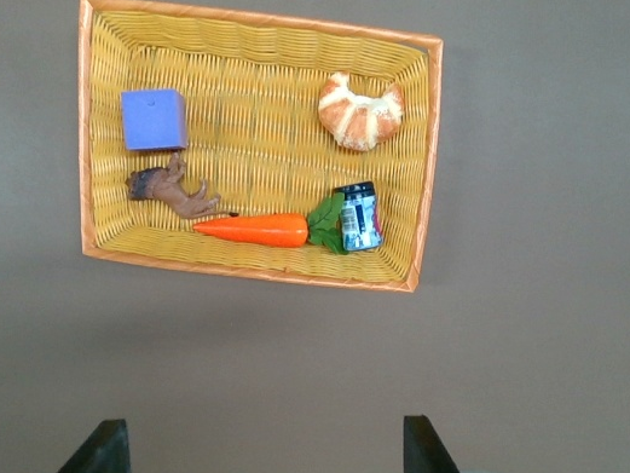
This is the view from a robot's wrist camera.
Is pixel (467, 163) farther from the camera than pixel (417, 420), or is it the other way around? Answer in a sentence.
=> Pixel (467, 163) lies farther out.
What's the camera's distance to pixel (427, 364)? Tell me briefly.
=> Depth: 629 mm.
is the camera less than 400 mm away from pixel (92, 144)
=> No
Depth of pixel (363, 350) from the viewer? Answer in a sentence.
=> I'd say 623 mm.
Quick check: how far is pixel (365, 275) from pixel (363, 350)? Tell me briefly.
=> Looks like 119 mm.
Between pixel (427, 364) and pixel (92, 144), how far is it? Tell me briefly.
=> Best guess: 500 mm.
Tell me the distance from the viewpoint to pixel (79, 364). Answer in a sentence.
=> It's roughly 606 mm from the lens.
